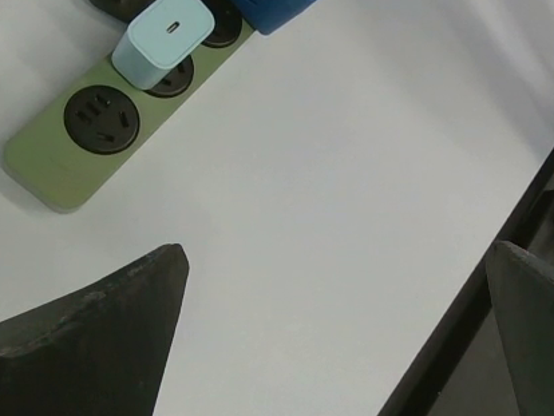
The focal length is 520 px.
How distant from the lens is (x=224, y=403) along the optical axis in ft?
1.088

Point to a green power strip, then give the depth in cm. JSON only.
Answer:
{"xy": [93, 145], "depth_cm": 28.2}

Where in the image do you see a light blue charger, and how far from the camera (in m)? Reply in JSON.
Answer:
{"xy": [162, 34], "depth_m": 0.259}

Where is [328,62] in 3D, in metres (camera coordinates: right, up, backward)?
(0.039, 0.108, -0.383)

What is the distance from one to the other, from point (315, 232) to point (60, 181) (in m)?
0.166

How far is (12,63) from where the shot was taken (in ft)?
0.973

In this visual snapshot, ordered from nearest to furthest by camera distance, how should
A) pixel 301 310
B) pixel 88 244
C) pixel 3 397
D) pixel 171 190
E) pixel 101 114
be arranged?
pixel 3 397
pixel 101 114
pixel 88 244
pixel 171 190
pixel 301 310

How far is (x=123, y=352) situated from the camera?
0.374ft

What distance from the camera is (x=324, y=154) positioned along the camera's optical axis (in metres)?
0.375

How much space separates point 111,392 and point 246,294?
9.27 inches

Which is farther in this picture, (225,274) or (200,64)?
(225,274)

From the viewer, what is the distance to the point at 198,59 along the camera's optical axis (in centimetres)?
31.3

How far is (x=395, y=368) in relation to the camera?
0.389m

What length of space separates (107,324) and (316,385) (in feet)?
0.914

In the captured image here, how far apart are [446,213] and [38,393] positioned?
1.250ft

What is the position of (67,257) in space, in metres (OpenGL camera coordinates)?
(-0.113, -0.027, -0.301)

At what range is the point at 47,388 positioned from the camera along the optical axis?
0.086m

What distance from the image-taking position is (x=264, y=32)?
32.7cm

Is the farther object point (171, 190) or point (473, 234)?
point (473, 234)
